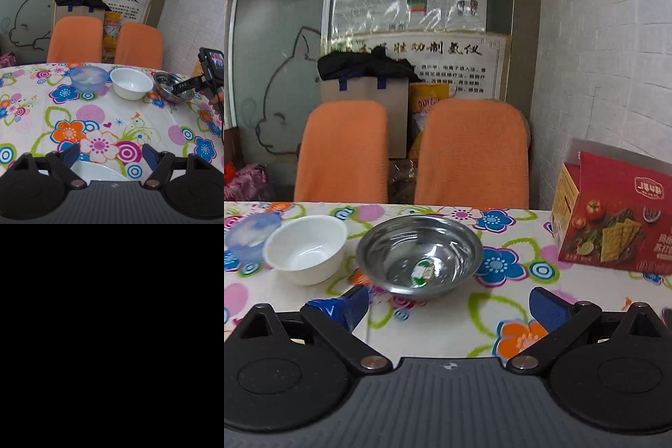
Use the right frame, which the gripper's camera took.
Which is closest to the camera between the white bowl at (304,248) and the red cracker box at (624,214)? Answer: the red cracker box
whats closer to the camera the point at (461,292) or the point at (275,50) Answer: the point at (461,292)
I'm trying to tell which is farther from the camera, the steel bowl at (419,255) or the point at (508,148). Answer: the point at (508,148)
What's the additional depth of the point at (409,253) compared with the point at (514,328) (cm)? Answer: roughly 7.3 cm
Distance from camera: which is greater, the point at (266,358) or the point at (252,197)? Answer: the point at (252,197)
